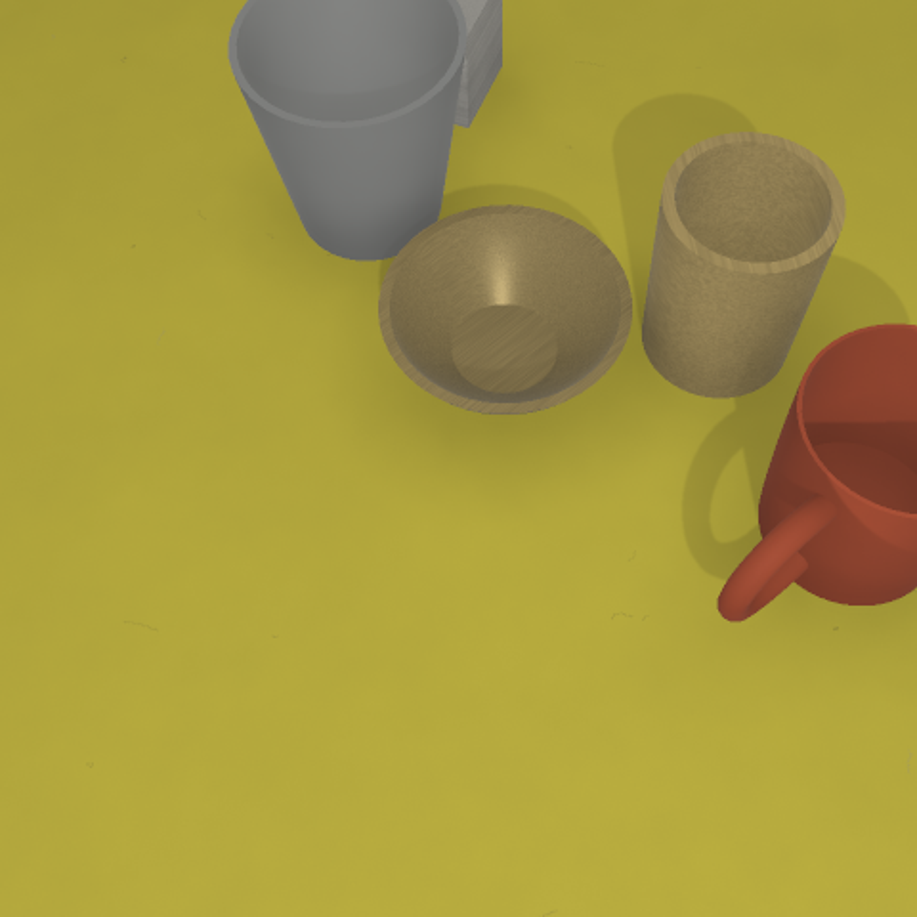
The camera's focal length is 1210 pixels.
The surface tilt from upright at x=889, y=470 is 90 deg.
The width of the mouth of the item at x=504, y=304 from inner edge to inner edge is 87 millimetres.
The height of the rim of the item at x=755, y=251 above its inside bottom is 79 millimetres.
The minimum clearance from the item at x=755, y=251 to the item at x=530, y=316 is 7 millimetres.
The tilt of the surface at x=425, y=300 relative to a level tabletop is 52 deg.
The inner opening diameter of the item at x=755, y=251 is 53 millimetres.
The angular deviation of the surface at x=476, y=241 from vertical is 35 deg.
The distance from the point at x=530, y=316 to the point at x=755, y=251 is 91 millimetres.
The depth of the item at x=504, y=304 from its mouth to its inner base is 30 millimetres.
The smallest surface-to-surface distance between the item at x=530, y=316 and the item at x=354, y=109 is 13 millimetres.
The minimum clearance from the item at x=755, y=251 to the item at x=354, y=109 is 84 millimetres.
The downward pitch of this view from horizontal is 62 deg.
